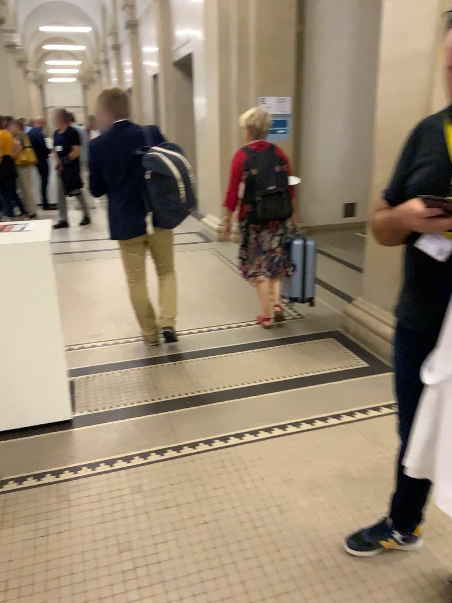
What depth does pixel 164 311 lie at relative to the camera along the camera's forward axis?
354 centimetres

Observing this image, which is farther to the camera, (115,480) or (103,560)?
(115,480)

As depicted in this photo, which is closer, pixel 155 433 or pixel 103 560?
pixel 103 560

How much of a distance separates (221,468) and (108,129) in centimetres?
216

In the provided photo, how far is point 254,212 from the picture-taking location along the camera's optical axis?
137 inches

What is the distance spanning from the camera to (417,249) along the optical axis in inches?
53.3

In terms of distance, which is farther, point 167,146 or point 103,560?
point 167,146

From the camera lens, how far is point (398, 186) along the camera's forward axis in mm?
1483

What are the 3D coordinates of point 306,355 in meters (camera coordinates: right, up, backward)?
(0.54, -0.38, -3.44)

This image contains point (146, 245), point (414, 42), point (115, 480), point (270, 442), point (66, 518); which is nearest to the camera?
point (66, 518)

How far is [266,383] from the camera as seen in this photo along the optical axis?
307 centimetres

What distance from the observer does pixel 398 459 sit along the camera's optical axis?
1.75 meters

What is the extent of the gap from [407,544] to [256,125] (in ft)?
8.95

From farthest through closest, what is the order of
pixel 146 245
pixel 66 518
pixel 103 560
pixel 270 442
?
pixel 146 245 > pixel 270 442 > pixel 66 518 > pixel 103 560

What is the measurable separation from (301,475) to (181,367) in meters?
1.26

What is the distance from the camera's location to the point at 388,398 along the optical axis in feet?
9.39

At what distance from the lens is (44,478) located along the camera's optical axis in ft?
7.54

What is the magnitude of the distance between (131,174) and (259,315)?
152 cm

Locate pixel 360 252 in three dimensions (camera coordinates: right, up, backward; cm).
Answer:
(119, 42, -447)

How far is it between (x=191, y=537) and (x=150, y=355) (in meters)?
1.65

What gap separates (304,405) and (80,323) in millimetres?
2040

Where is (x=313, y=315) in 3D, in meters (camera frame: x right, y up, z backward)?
(0.70, -0.13, -4.11)

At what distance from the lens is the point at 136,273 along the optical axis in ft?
11.4
